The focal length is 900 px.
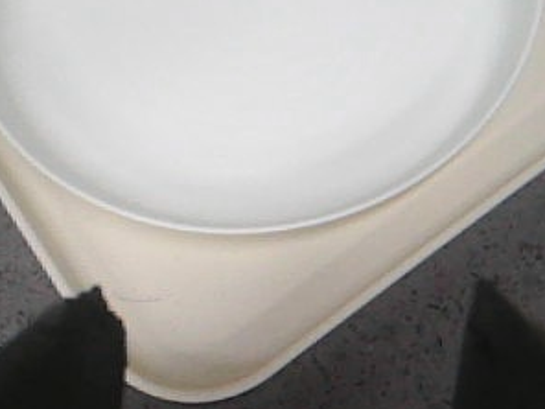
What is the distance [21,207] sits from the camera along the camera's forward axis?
0.887ft

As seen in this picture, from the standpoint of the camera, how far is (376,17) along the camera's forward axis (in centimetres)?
29.2

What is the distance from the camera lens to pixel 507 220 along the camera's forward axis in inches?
10.50

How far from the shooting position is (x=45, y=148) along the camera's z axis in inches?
10.76

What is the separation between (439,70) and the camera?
28.3cm

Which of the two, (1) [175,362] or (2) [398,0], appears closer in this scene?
(1) [175,362]

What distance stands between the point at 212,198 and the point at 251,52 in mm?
52

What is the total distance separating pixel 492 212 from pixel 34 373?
0.20 m

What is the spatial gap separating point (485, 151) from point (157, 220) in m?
0.10

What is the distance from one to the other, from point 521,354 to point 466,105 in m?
0.18

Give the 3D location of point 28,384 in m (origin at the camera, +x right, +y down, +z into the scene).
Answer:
(-0.025, 0.018, 0.093)

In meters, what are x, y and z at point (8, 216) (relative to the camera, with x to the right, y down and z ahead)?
(-0.081, 0.004, 0.279)

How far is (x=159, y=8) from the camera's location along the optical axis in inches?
11.77

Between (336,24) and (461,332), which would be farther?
(336,24)

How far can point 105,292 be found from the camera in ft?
0.87

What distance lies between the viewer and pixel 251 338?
0.849ft

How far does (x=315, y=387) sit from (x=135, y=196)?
3.06 inches

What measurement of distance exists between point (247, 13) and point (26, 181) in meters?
0.09

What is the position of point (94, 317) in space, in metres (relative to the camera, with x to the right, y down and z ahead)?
(-0.022, 0.014, 0.113)

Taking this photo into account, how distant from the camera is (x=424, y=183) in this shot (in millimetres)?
272

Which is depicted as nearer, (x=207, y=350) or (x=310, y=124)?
(x=207, y=350)
